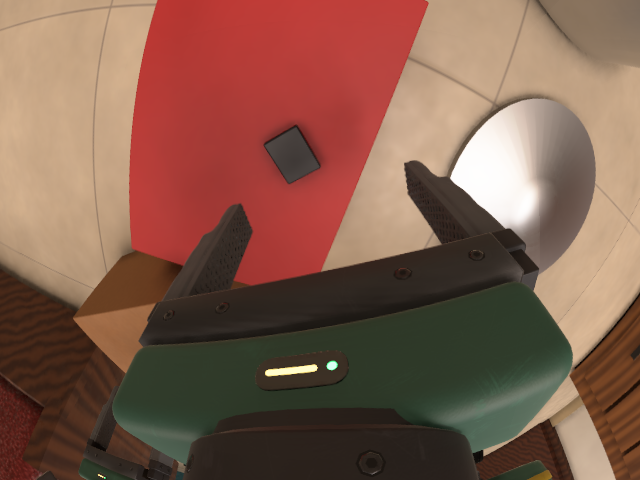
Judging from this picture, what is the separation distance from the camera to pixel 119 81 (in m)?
0.300

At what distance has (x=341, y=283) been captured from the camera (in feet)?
0.235

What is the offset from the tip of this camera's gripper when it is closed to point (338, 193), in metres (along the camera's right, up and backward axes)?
(0.015, 0.017, -0.085)

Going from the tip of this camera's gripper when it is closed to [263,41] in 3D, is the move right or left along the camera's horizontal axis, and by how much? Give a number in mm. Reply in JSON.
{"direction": "left", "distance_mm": 51}

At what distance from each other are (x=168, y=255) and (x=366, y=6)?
33.7 centimetres

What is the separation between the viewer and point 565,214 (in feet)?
1.300

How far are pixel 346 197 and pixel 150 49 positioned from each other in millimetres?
245

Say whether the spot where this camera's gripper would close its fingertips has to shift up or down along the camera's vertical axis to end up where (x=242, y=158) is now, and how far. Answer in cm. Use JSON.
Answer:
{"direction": "up", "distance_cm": 4.9}

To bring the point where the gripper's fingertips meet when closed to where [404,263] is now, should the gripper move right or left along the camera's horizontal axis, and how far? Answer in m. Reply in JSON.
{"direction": "right", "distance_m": 0.019}

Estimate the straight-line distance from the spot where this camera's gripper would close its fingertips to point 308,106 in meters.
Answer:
0.098

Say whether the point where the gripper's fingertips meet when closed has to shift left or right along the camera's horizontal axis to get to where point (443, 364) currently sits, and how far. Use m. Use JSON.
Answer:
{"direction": "right", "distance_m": 0.019}

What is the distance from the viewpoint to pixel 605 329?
67.9 cm

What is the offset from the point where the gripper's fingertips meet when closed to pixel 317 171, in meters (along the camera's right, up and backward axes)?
(-0.005, 0.036, -0.073)

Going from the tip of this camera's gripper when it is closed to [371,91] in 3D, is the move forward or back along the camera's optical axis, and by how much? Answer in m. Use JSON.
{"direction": "forward", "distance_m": 0.033}

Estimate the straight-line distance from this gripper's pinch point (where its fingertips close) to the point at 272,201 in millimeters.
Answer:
102

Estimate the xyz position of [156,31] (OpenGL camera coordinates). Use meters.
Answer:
(-0.151, 0.193, -0.177)

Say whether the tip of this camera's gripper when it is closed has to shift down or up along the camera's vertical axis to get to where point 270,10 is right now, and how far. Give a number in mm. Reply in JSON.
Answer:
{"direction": "up", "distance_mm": 165}

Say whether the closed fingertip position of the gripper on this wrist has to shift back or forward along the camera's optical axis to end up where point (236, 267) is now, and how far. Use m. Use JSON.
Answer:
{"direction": "back", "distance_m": 0.026}

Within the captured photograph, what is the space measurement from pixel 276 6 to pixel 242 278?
289 mm

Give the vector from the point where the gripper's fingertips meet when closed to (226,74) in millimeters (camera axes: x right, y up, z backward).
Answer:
(-85, 117, -23)
